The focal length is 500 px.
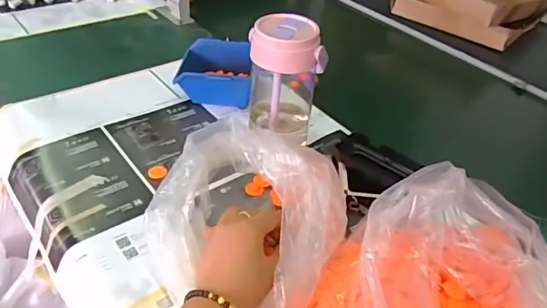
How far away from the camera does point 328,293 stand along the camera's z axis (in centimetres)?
47.4

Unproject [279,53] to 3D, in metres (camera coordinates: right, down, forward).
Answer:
(0.007, -0.116, 0.568)

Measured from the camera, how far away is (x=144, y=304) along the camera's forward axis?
1.604 feet

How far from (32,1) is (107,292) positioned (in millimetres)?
730

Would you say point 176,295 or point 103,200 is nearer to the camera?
point 176,295

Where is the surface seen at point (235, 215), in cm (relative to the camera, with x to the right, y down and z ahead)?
(-3.9, 6.2, 51.7)

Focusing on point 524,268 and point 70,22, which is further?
point 70,22

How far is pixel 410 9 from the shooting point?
109.7cm

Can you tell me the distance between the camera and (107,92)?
751 mm

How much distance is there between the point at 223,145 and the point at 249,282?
0.587ft

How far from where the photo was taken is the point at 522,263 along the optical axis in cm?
46.6

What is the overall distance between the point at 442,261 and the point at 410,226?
0.049 metres

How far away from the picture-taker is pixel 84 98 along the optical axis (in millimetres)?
736

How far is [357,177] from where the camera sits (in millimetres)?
605

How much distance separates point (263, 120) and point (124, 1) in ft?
1.822

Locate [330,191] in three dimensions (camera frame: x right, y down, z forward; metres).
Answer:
(0.059, 0.038, 0.518)

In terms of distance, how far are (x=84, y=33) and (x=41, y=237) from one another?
18.68 inches

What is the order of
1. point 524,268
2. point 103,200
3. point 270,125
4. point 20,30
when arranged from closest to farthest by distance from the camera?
point 524,268, point 103,200, point 270,125, point 20,30

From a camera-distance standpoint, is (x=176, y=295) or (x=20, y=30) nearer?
(x=176, y=295)

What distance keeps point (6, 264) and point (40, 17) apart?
0.477 meters

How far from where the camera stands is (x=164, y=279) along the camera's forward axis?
49.8 centimetres

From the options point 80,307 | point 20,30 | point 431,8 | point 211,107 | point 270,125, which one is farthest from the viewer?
point 431,8

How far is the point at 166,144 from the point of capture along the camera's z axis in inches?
26.51
